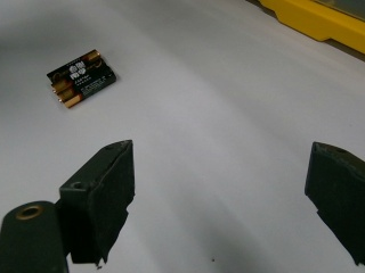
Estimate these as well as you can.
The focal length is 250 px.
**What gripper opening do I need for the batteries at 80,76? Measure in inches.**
2.0 in

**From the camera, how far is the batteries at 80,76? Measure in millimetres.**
216 mm

